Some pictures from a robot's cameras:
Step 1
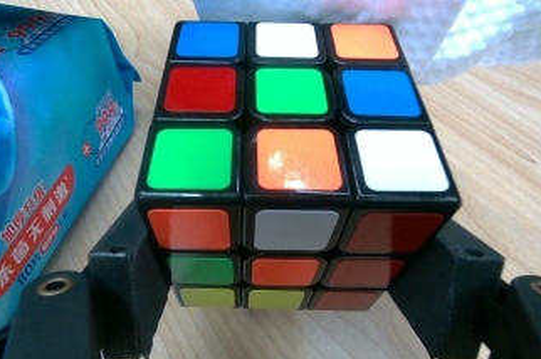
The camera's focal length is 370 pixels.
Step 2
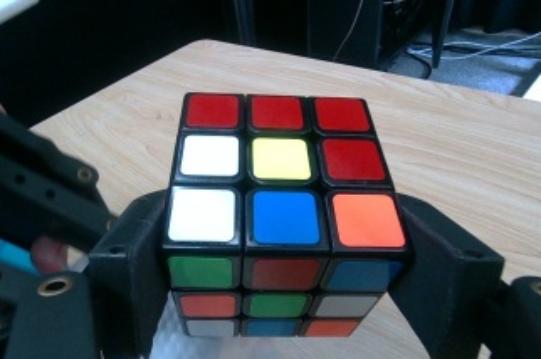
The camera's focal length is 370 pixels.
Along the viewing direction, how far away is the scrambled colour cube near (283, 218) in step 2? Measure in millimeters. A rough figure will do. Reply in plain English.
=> Around 76 mm.
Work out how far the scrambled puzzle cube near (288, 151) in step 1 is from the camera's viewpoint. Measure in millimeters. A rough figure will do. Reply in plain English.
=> Roughly 63 mm.
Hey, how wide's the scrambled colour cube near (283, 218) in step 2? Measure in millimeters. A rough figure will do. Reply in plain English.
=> Around 51 mm, I'd say.
